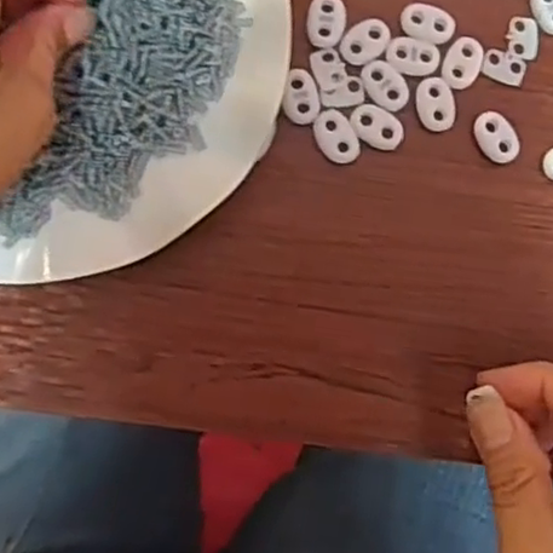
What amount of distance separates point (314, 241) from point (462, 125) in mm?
80

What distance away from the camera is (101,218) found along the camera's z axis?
0.995 ft

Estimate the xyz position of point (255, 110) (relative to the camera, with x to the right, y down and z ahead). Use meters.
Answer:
(-0.007, -0.065, 0.303)

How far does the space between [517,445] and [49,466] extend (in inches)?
10.40

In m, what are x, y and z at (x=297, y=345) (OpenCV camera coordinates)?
(0.010, 0.027, 0.320)

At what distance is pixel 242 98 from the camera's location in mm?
303

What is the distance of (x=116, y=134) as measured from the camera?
11.96 inches

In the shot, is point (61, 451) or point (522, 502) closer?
point (522, 502)

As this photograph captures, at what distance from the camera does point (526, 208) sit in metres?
0.318

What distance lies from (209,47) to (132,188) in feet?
0.202

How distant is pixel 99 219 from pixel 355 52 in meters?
0.121

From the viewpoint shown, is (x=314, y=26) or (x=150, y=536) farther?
(x=150, y=536)

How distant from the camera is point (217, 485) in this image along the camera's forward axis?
0.536 m

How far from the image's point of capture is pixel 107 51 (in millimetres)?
304

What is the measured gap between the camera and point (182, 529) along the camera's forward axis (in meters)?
0.479

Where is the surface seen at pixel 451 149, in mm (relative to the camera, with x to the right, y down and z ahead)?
(75, -54, 318)

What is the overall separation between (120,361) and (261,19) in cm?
14.4

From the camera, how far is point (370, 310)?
32.1 centimetres

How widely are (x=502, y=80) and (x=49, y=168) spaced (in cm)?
18.7

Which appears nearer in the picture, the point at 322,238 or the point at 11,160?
the point at 11,160

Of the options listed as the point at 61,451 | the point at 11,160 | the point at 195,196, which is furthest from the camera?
the point at 61,451

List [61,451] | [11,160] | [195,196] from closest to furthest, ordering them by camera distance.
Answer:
[11,160], [195,196], [61,451]

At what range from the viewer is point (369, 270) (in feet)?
1.051
